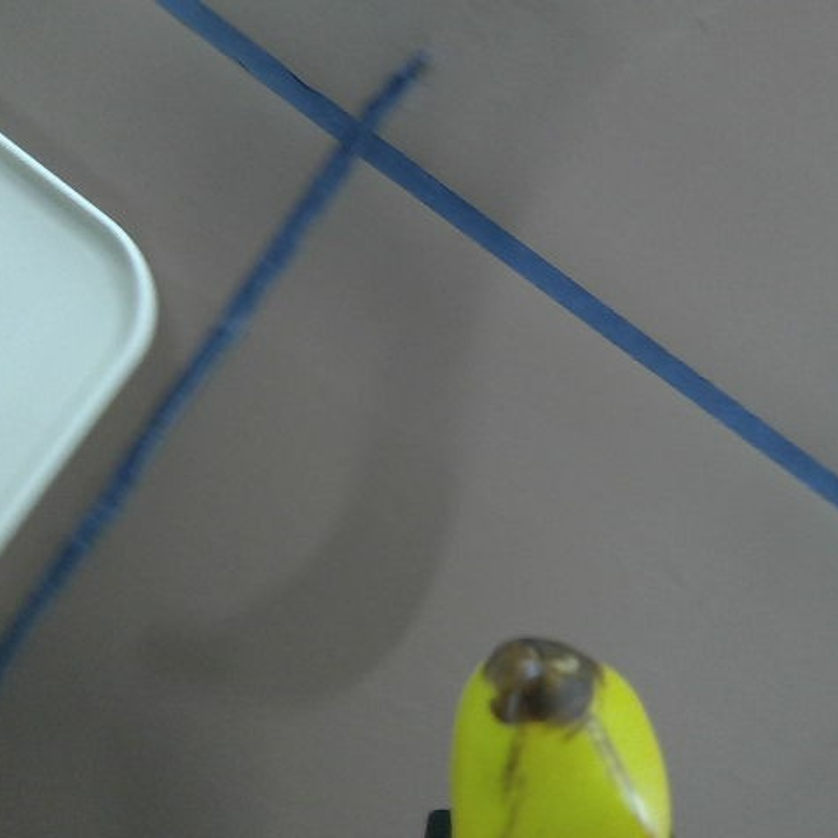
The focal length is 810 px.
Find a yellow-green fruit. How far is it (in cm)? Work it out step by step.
Location: (554, 746)
Edges: (454, 738), (655, 738)
Span in the image = 655 − 454 = 201 px
Real span ≈ 4.1 cm
Depth = focal length × real span ÷ span in the image = 810 × 4.1 ÷ 201 = 16.5 cm
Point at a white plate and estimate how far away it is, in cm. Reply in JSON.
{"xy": [42, 288], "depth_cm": 29.3}
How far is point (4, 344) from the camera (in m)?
0.29
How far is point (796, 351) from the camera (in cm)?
31.0
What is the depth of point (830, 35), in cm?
30.4
